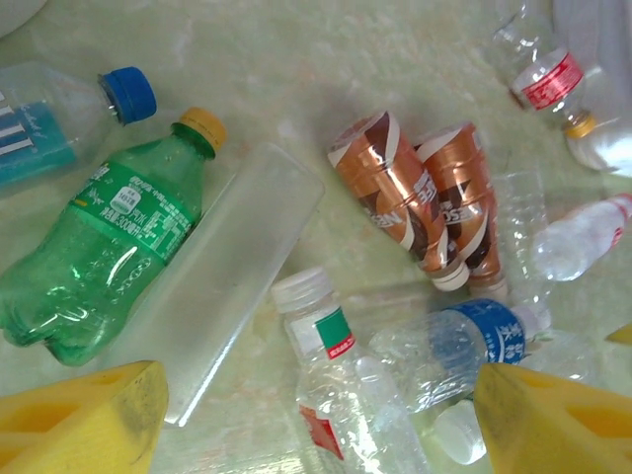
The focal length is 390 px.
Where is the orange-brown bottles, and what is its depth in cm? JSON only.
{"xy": [415, 197], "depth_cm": 29.0}
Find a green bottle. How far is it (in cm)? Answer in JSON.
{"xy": [109, 256], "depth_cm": 19.7}
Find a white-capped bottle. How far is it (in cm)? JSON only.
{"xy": [336, 375], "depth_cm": 25.2}
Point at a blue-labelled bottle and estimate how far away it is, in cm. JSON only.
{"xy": [474, 340], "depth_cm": 30.0}
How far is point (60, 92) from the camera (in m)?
0.21
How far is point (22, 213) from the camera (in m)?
0.23
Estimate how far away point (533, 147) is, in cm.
45.4
